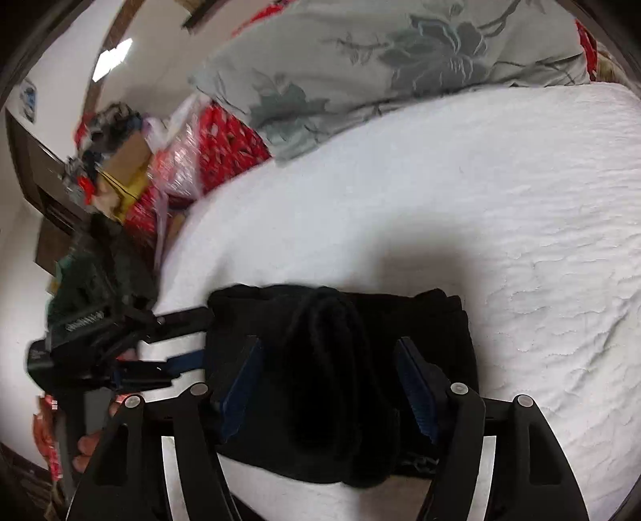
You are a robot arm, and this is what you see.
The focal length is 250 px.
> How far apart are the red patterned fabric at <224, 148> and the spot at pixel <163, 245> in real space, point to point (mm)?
355 mm
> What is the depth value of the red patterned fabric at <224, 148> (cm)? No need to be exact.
54 cm
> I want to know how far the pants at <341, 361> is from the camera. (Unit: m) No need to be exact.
0.13 m
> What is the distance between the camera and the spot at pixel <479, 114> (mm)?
204 mm
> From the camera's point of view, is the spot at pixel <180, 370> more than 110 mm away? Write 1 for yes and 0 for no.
1
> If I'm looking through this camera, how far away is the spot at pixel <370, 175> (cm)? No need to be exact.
25 cm
